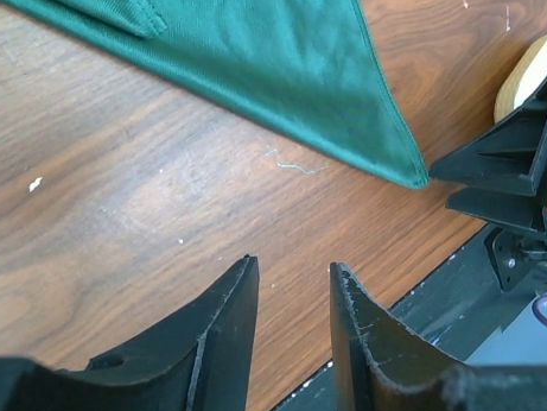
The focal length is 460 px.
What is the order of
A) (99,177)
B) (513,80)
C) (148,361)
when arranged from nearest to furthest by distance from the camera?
(148,361), (99,177), (513,80)

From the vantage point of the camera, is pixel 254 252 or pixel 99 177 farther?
pixel 254 252

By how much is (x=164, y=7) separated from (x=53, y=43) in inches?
2.48

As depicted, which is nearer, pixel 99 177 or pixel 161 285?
pixel 99 177

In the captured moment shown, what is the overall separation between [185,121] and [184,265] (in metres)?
0.092

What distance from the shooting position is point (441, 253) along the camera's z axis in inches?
16.77

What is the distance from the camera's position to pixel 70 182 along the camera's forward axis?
0.269 metres

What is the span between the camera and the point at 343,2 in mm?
328

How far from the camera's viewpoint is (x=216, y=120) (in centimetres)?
30.2

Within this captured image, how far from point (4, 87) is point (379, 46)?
0.826 feet

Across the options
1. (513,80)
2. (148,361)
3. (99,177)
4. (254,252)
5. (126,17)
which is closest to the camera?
(148,361)

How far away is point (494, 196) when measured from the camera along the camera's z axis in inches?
14.16

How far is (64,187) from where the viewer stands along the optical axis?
26.8 cm

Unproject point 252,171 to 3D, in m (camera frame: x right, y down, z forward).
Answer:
(-0.014, -0.023, 0.320)

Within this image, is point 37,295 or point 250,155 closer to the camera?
point 37,295

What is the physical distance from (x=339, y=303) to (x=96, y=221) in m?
0.209

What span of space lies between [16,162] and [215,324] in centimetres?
21.0

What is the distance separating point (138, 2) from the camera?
257mm

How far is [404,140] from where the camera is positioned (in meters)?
0.365

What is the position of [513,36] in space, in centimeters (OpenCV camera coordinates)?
(23.5, -16.6, 42.6)

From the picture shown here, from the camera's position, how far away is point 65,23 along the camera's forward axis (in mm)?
249

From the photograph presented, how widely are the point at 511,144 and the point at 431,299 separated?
178 mm

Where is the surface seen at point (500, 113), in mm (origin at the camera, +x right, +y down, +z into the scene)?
(209, -85, 406)
